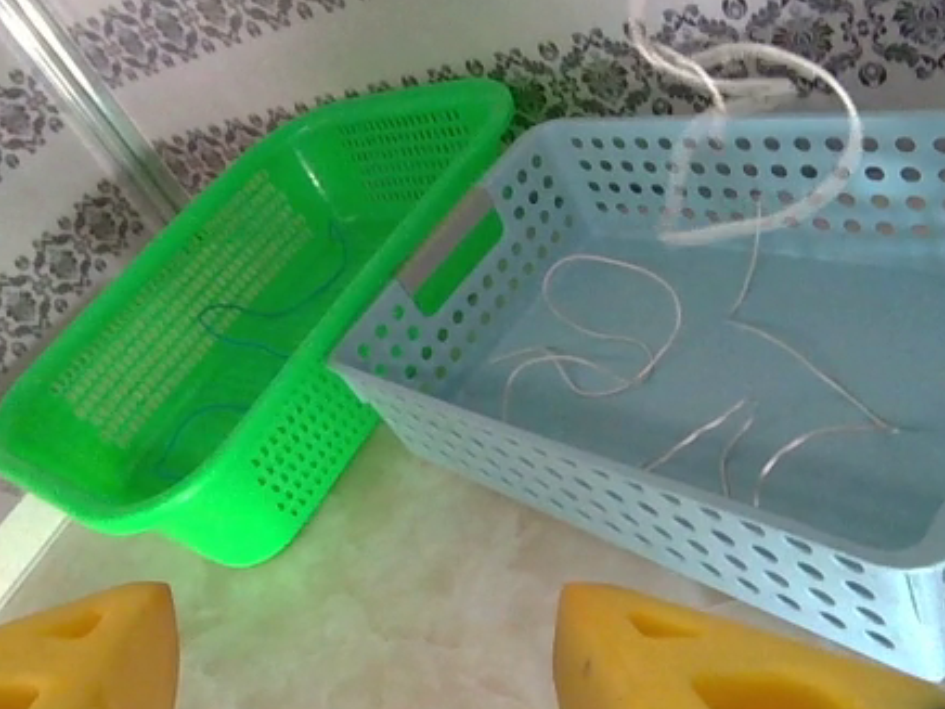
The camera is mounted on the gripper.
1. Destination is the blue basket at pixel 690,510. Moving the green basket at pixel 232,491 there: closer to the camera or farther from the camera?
closer
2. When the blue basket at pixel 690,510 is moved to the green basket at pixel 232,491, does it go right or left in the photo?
left
